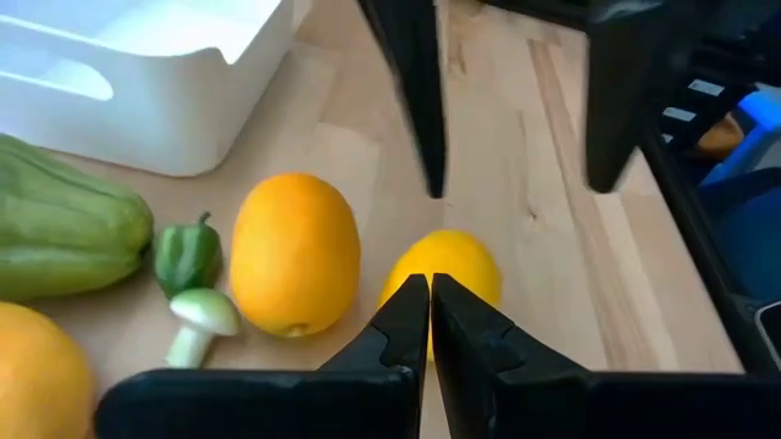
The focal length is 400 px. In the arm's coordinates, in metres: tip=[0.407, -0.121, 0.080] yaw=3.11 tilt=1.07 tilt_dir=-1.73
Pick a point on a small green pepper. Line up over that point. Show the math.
Small green pepper: at (188, 250)
Going straight down, the gripper lands at: (375, 393)
Offset right in the image: about -0.090 m
Offset up in the image: about 0.047 m
Image right, in the arm's axes = (cos(yaw), sin(yaw)) = (cos(3.11), sin(3.11)) = (-1.000, 0.032)
Image up, in the arm's axes = (-sin(yaw), cos(yaw)) = (-0.032, -1.000)
Move = offset right * image right + offset up * image up = -0.090 * (-1.000, 0.032) + 0.047 * (-0.032, -1.000) = (0.088, -0.050) m
Target = tip + move = (0.407, -0.121) + (0.088, -0.050) = (0.495, -0.171) m
Distance to move = sqrt(0.088^2 + (-0.050)^2) = 0.101 m
Lined up to begin with (within 0.02 m)? 0.101 >= 0.02, so no
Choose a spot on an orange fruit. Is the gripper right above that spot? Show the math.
Orange fruit: at (452, 254)
Going straight down, the gripper lands at: (375, 393)
Offset right in the image: about 0.026 m
Offset up in the image: about 0.048 m
Image right, in the arm's axes = (cos(yaw), sin(yaw)) = (cos(3.11), sin(3.11)) = (-1.000, 0.032)
Image up, in the arm's axes = (-sin(yaw), cos(yaw)) = (-0.032, -1.000)
Move = offset right * image right + offset up * image up = 0.026 * (-1.000, 0.032) + 0.048 * (-0.032, -1.000) = (-0.028, -0.047) m
Target = tip + move = (0.407, -0.121) + (-0.028, -0.047) = (0.379, -0.168) m
Distance to move = sqrt((-0.028)^2 + (-0.047)^2) = 0.055 m
Lined up (within 0.02 m)? 0.055 >= 0.02, so no
